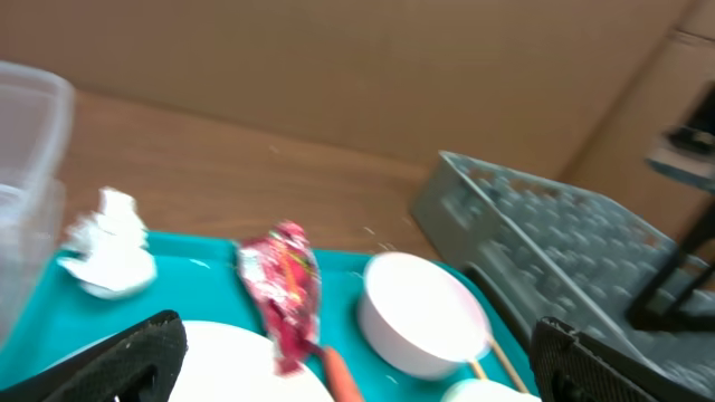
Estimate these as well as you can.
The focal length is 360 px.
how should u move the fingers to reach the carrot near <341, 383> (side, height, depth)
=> 0.5in left, 6.2in down and 4.1in forward, relative to the hand.
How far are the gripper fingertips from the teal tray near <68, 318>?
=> My estimate: 9.5in.
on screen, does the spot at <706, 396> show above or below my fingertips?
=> In the picture, the spot at <706, 396> is below the fingertips.
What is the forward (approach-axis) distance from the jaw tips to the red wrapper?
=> Still 7.5in.
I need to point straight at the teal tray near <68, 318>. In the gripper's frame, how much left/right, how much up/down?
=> In gripper coordinates, pointing the fingers straight at the teal tray near <68, 318> calls for a shift of 7.5in left and 4.0in down.
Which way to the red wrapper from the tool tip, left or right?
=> Left for the red wrapper.
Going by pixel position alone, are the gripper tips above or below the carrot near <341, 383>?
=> The gripper tips appear above the carrot near <341, 383> in the picture.
